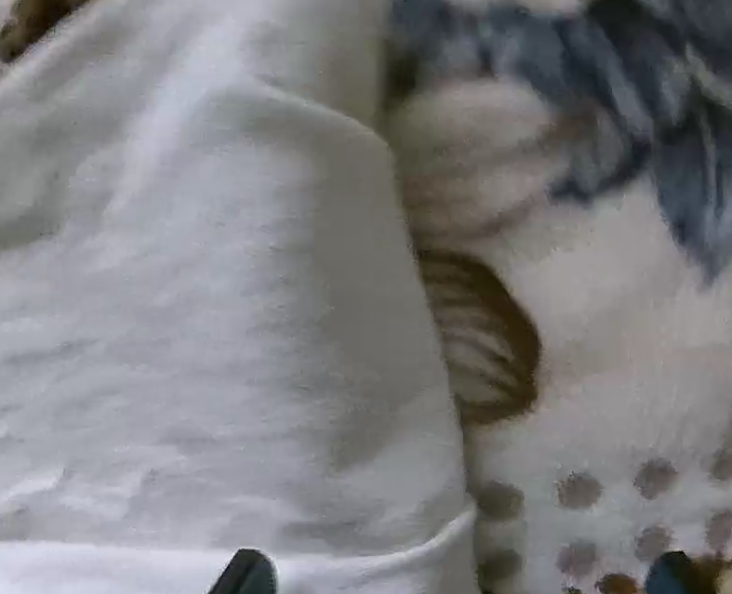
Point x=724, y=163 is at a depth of 0.143 m.
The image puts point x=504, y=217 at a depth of 0.159 m.
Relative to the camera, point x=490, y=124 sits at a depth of 0.163 m.
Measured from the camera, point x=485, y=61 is 0.167 m away.
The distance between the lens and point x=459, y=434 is 0.144 m.
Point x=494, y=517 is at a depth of 0.149 m.
